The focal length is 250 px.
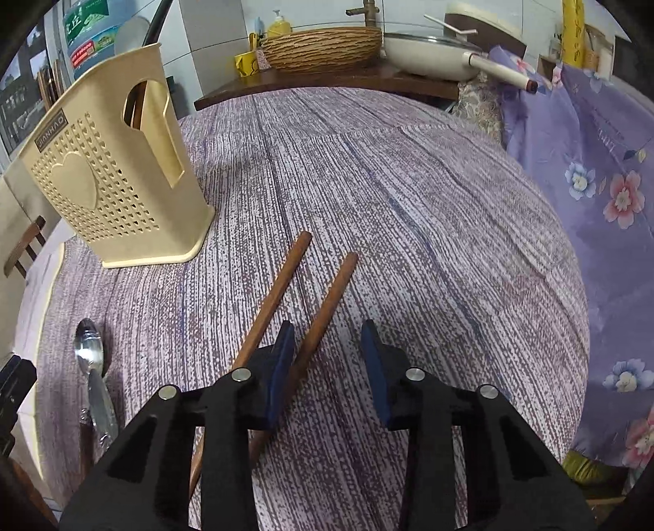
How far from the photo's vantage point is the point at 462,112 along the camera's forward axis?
49.1cm

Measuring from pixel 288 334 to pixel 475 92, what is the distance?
0.701 metres

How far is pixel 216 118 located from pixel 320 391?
1.548ft

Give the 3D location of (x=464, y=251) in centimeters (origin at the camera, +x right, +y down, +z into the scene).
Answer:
(9.3, -0.8, 15.3)

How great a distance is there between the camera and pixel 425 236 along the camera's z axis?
0.159 metres

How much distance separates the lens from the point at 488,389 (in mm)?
61

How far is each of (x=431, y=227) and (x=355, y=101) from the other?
0.309 meters

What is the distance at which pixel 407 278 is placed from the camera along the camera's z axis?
0.143 meters

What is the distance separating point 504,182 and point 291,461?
0.283 meters

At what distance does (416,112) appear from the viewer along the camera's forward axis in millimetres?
308

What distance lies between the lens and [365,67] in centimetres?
57.8

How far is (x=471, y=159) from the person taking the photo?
0.224 m

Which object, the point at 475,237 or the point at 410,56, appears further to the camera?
the point at 410,56

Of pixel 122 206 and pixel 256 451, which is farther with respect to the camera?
pixel 122 206

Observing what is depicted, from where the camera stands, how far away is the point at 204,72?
23.50 inches

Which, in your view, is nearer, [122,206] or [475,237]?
[122,206]

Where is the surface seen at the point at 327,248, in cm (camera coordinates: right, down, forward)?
(0.0, -1.0, 16.3)

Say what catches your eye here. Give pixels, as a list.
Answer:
- woven basket [323,44]
- white pan [433,53]
